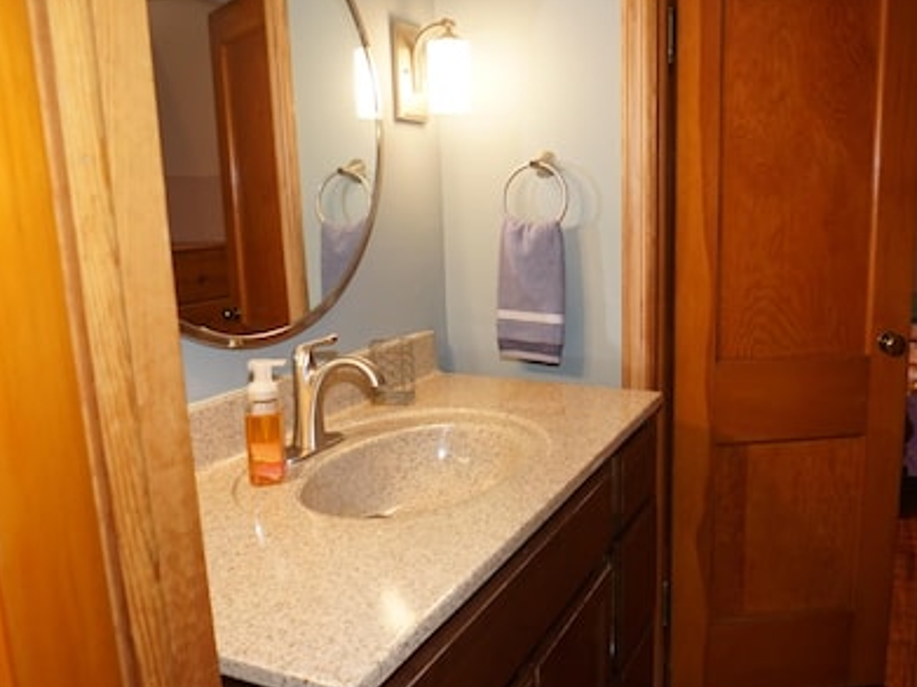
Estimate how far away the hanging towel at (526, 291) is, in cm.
182.2
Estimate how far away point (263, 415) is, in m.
1.204
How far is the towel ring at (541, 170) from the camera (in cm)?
183.8
